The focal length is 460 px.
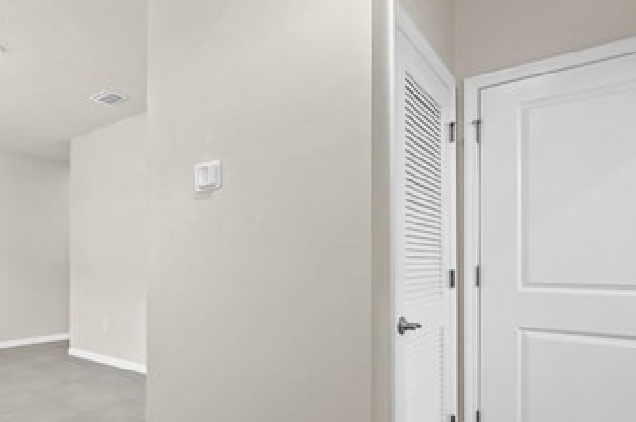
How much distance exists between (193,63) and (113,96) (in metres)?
2.61

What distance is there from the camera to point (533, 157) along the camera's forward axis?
7.95ft

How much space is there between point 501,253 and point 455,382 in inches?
25.7

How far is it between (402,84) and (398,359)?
3.22 feet

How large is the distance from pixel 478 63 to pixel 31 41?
2.81m

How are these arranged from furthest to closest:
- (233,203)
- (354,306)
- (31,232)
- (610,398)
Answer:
(31,232)
(610,398)
(233,203)
(354,306)

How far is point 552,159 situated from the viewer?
2393mm

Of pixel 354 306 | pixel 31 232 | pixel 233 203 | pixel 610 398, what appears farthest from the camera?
pixel 31 232

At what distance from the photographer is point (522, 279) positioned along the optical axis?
93.8 inches

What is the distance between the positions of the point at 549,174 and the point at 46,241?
6091mm

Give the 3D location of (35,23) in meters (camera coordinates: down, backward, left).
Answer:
(-1.23, -2.88, 1.86)

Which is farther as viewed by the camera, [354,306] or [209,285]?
[209,285]

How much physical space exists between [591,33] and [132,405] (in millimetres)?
3492

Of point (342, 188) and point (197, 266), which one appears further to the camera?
point (197, 266)

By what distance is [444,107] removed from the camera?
2447 millimetres

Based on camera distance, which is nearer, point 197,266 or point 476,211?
point 197,266

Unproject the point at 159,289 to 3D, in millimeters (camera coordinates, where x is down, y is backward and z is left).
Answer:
(360, -1979, 736)

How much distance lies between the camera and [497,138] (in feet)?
8.16

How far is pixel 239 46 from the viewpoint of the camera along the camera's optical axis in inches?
74.1

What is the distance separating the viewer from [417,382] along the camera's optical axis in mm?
1907

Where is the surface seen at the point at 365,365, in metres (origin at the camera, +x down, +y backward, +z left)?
(0.50, -1.46, -0.14)

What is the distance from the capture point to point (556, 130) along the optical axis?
241 centimetres

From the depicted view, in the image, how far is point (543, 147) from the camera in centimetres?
242
